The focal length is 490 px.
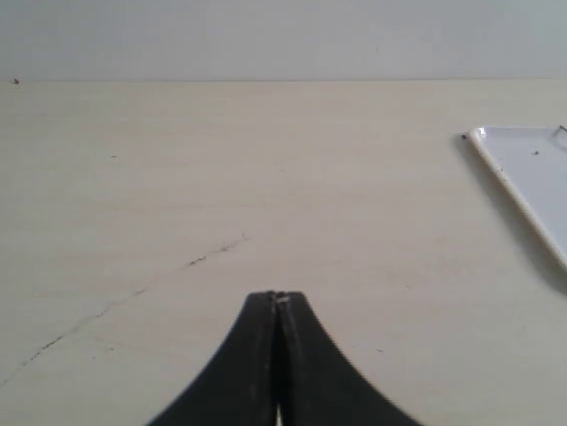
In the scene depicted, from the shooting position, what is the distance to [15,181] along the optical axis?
452 millimetres

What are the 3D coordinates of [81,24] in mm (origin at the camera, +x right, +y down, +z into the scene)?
(-247, -231, 595)

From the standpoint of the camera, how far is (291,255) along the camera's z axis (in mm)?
393

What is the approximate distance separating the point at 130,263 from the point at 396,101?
0.42 m

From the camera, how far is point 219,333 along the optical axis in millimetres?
328

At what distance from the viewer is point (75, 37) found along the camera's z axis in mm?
604

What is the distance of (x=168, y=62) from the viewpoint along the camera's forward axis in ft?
2.10

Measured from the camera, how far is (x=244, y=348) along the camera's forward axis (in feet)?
0.29

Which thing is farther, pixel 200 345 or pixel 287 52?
pixel 287 52

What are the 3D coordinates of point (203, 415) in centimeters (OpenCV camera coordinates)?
(-1.1, 2.8, 6.9)

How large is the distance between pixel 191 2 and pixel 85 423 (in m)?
0.49

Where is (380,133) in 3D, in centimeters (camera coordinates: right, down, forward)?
(11.1, -9.1, 56.7)

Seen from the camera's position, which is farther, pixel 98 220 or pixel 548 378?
pixel 98 220

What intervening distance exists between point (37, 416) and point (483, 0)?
0.67m

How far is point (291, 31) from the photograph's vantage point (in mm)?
636

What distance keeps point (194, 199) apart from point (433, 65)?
43.2 centimetres

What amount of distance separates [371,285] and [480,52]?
0.47 meters

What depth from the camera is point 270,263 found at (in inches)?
15.13

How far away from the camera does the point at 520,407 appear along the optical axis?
299 mm

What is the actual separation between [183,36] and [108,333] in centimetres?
42.6

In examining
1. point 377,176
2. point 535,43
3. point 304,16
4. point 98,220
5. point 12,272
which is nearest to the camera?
point 12,272

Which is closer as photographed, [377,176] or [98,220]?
[98,220]

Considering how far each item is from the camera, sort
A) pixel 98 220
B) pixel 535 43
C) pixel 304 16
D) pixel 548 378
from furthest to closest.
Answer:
pixel 535 43 → pixel 304 16 → pixel 98 220 → pixel 548 378
